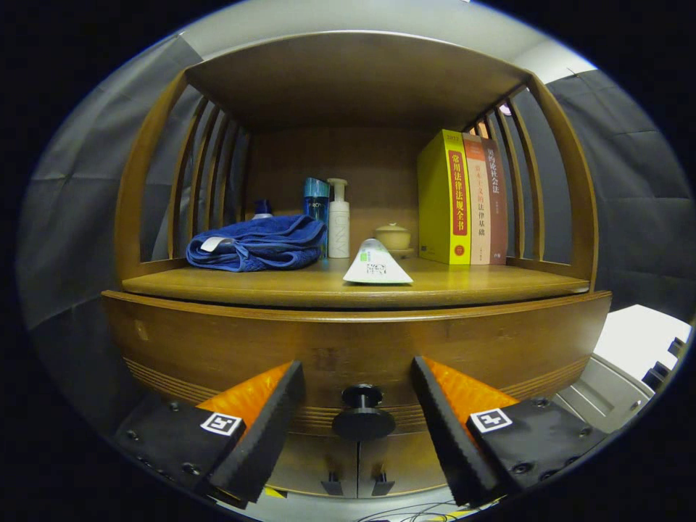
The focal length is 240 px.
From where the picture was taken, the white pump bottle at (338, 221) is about 47.6 cm away.
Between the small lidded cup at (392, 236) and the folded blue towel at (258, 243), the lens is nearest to the folded blue towel.
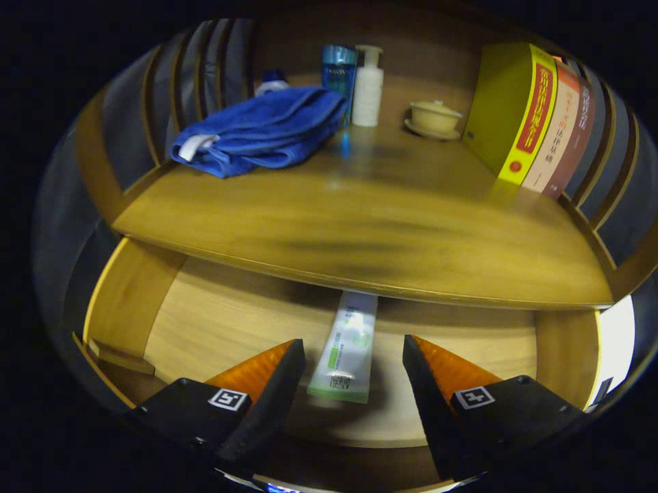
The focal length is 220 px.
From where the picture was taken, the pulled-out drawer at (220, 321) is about 19.2 cm away.
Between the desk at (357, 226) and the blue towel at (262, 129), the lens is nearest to the desk.
